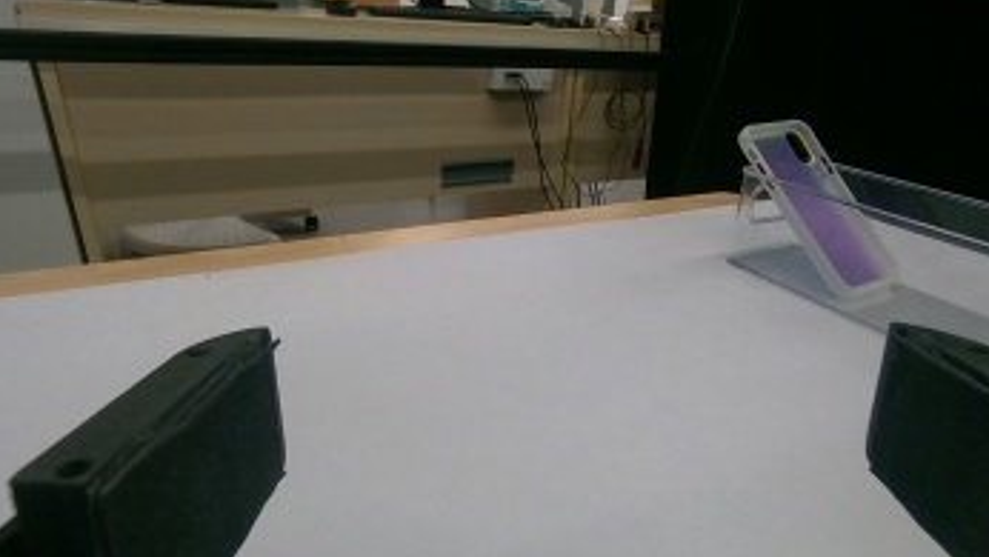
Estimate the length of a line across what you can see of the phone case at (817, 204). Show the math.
Physical size ≈ 15.1 cm
Edges: (766, 124), (875, 296)
Size in pixels = sqrt((875 - 766)^2 + (296 - 124)^2) = 204 px
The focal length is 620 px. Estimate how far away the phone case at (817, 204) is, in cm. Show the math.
Depth = focal length * physical size / size in pixels = 620 * 15.1 / 204 = 45.9 cm
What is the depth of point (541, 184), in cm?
173.4
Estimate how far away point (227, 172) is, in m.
1.34
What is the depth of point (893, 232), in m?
0.43
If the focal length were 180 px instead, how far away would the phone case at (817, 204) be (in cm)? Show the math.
Depth = focal length * physical size / size in pixels = 180 * 15.1 / 204 = 13.3 cm
